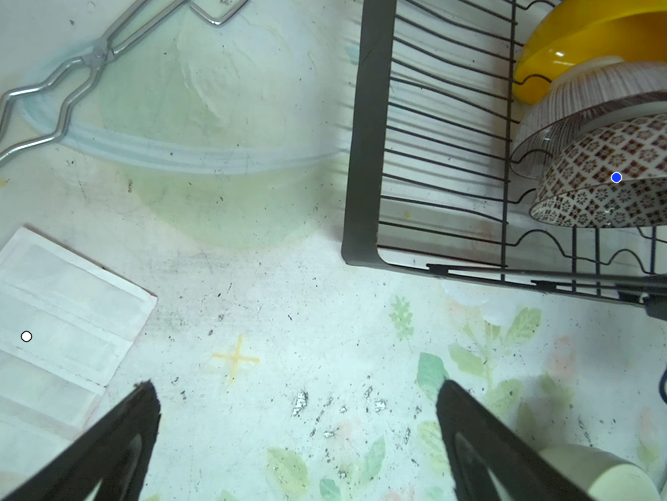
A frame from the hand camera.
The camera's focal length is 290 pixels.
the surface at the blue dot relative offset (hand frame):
21.0 cm to the right, then 3.7 cm up, then 12.0 cm forward
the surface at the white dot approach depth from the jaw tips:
6.8 cm
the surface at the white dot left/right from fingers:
16.2 cm to the left
